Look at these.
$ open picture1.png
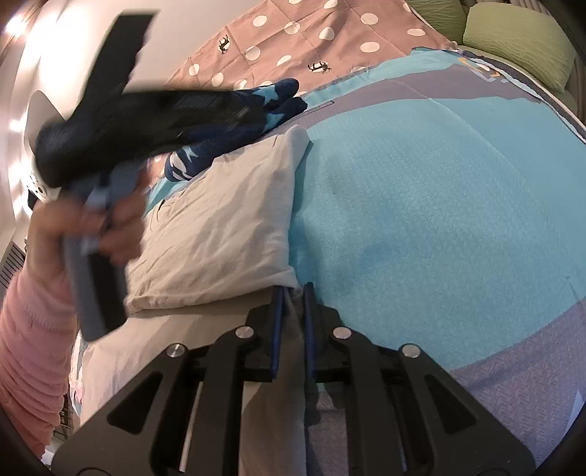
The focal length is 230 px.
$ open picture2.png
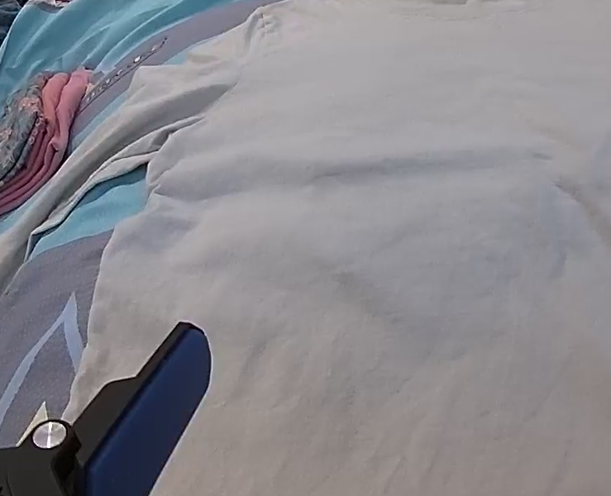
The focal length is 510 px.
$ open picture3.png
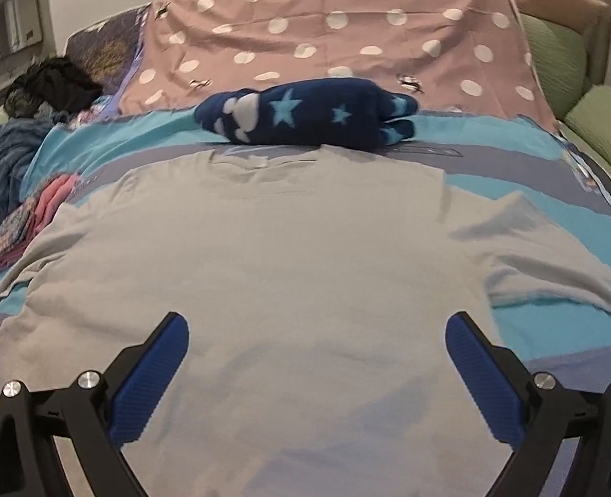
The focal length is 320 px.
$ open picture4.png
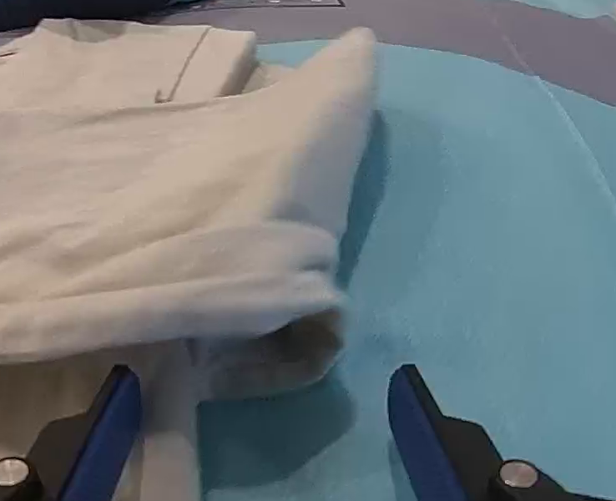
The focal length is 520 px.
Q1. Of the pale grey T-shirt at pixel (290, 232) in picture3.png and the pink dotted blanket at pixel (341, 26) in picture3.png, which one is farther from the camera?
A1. Between the pink dotted blanket at pixel (341, 26) in picture3.png and the pale grey T-shirt at pixel (290, 232) in picture3.png, the greater distance from the camera belongs to the pink dotted blanket.

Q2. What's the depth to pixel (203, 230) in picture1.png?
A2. Seen from the camera, pixel (203, 230) in picture1.png lies at a depth of 199 mm.

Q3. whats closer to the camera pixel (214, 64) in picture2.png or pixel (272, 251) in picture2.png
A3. From the camera's viewpoint, the closer of pixel (214, 64) in picture2.png and pixel (272, 251) in picture2.png is pixel (272, 251) in picture2.png.

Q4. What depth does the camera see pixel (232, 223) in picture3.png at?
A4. The distance between the lens and pixel (232, 223) in picture3.png is 302 mm.

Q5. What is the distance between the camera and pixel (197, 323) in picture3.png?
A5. The camera's distance to pixel (197, 323) in picture3.png comes out to 219 mm.

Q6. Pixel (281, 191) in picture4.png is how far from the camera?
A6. Relative to the camera, pixel (281, 191) in picture4.png sits at a depth of 143 mm.

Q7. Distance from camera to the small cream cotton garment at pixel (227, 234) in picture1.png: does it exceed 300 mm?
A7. no

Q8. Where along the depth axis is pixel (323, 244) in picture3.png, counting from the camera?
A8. Seen from the camera, pixel (323, 244) in picture3.png lies at a depth of 270 mm.

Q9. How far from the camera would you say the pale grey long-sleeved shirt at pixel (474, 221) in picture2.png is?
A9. The pale grey long-sleeved shirt at pixel (474, 221) in picture2.png lies at roughly 218 mm from the camera.

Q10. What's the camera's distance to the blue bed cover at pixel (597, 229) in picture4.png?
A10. The blue bed cover at pixel (597, 229) in picture4.png appears at a camera distance of 191 mm.

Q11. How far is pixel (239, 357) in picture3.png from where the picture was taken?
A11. Pixel (239, 357) in picture3.png appears at a camera distance of 198 mm.

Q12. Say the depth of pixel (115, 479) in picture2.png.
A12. Looking through the camera, pixel (115, 479) in picture2.png is about 77 mm away.

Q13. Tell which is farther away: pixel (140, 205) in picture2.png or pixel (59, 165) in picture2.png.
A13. Between pixel (140, 205) in picture2.png and pixel (59, 165) in picture2.png, the more distant from the lens is pixel (59, 165) in picture2.png.

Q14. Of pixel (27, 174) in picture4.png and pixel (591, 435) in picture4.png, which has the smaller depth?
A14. Between pixel (591, 435) in picture4.png and pixel (27, 174) in picture4.png, the nearer to the camera turns out to be pixel (591, 435) in picture4.png.

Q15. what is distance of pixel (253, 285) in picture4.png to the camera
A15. The range from the camera to pixel (253, 285) in picture4.png is 120 mm.

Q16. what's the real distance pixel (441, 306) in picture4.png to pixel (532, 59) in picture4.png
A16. The direct distance between pixel (441, 306) in picture4.png and pixel (532, 59) in picture4.png works out to 223 mm.

